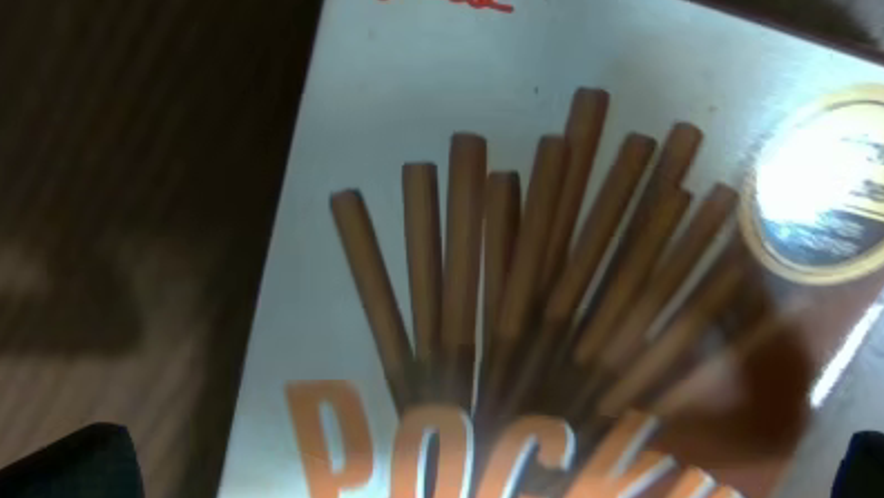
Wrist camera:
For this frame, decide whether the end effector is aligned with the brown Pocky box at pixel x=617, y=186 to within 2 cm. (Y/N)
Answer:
N
